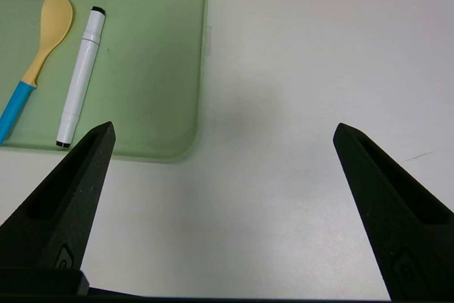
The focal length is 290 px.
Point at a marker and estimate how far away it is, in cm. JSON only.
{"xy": [81, 76], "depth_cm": 30.7}
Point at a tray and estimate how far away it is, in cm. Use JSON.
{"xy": [160, 102], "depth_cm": 30.2}
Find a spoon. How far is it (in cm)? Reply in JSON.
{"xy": [32, 67], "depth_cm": 32.3}
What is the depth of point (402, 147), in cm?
26.2
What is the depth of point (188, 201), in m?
0.293
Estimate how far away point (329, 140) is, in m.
0.273
